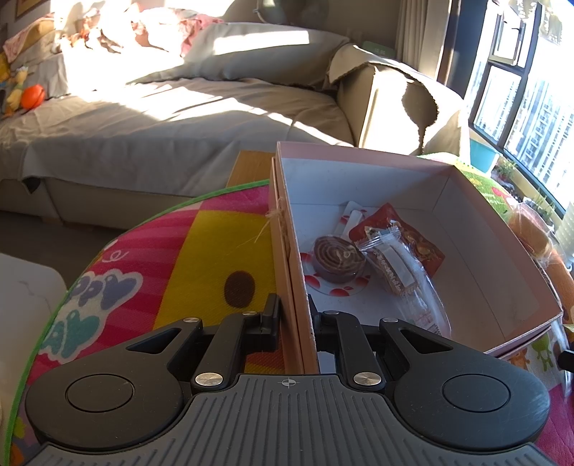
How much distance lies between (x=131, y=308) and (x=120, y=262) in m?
0.051

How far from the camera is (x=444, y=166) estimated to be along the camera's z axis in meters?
0.240

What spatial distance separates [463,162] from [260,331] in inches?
21.41

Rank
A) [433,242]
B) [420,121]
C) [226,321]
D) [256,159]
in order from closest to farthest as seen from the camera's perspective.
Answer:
[226,321]
[433,242]
[256,159]
[420,121]

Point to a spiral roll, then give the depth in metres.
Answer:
(337, 258), 0.198 metres

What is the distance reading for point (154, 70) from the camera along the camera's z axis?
3.096ft

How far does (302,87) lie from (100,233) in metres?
0.990

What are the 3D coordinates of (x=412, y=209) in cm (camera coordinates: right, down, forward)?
(13.5, -3.1, 26.9)

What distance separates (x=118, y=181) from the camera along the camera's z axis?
66.1cm

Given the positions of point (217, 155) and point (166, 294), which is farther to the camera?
point (217, 155)

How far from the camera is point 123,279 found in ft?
0.575

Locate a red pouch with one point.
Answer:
(412,240)

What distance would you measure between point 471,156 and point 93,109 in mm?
1663

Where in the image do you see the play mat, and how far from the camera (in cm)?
(201, 258), 19.8 cm

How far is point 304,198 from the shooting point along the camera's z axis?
0.817ft

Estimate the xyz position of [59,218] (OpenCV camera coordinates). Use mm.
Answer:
(-917, -76, 783)

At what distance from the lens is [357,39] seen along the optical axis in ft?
3.079

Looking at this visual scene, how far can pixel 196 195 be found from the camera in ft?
2.242

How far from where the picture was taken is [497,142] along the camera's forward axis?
2.166 m

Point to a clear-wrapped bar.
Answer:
[394, 265]

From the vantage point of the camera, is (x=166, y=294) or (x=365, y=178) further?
(x=365, y=178)
